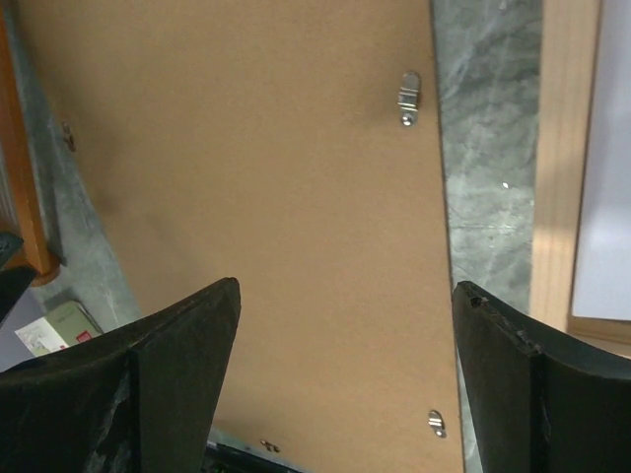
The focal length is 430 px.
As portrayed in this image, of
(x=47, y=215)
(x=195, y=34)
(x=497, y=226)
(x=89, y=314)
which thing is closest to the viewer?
(x=497, y=226)

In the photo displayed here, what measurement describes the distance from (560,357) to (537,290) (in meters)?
0.103

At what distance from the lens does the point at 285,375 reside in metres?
0.332

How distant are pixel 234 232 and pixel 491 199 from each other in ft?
0.558

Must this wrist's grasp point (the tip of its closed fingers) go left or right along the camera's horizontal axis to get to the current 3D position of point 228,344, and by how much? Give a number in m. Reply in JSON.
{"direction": "left", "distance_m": 0.038}

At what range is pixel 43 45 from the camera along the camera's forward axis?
0.316m

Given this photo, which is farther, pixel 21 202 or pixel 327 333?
pixel 21 202

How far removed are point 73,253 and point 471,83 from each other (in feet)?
1.365

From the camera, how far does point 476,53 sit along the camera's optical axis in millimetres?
159

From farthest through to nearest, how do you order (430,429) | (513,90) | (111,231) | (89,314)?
(89,314) → (111,231) → (430,429) → (513,90)

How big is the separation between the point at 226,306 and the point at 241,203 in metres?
0.143

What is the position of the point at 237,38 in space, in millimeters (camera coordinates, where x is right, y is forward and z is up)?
(-39, 220, 100)

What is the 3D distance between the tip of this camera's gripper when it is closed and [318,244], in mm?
103

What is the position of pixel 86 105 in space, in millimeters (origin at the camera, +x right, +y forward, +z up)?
(-161, 319, 92)

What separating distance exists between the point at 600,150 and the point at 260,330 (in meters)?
0.250

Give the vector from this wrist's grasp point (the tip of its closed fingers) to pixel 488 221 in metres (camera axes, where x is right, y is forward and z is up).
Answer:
(0.067, 0.036, 0.025)

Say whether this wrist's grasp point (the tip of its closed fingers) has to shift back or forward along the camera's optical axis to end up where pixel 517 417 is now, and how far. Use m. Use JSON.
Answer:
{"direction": "back", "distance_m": 0.066}

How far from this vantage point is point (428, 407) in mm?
260

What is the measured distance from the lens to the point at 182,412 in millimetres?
106

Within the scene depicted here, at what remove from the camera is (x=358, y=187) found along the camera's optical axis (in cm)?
21.7

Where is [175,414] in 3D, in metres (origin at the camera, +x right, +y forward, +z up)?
(-0.032, 0.102, -0.041)

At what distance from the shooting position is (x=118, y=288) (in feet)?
1.392

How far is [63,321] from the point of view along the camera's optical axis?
18.75 inches

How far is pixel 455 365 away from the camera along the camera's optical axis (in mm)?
233

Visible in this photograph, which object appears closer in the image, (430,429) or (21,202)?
(430,429)

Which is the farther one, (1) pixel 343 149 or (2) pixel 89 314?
(2) pixel 89 314

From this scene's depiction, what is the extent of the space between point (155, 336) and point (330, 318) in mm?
185
